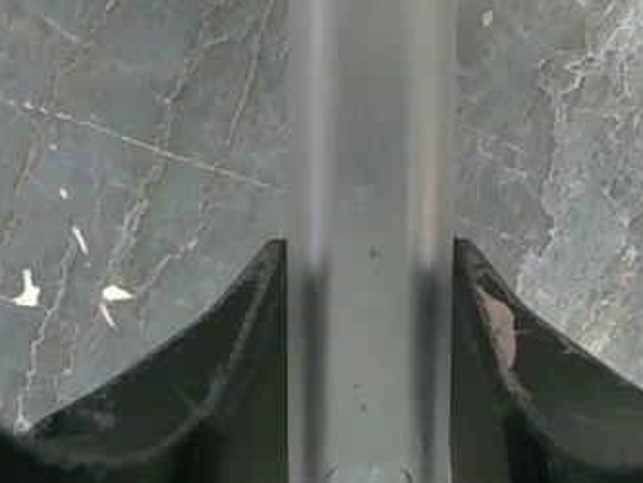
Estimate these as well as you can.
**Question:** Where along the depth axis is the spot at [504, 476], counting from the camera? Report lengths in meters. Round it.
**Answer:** 0.07

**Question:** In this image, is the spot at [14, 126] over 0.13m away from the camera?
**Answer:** yes

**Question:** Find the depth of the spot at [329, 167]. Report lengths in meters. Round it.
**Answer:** 0.12

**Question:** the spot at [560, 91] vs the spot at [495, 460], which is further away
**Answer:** spot at [560, 91]

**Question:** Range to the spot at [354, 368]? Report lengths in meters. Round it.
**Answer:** 0.12

